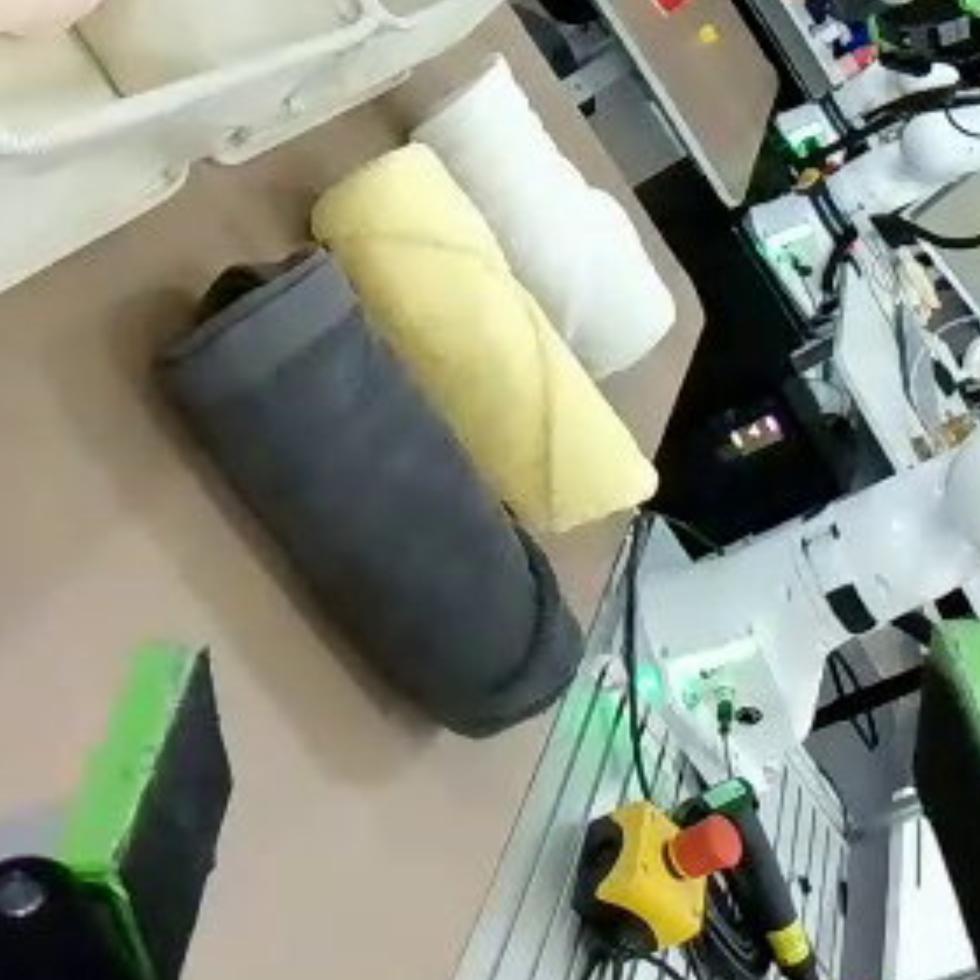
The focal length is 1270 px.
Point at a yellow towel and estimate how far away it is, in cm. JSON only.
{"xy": [537, 425], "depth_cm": 63.1}
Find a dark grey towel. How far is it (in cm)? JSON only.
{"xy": [313, 414], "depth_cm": 47.0}
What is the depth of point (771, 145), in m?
2.568
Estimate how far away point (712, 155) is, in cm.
201.5
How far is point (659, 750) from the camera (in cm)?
96.1
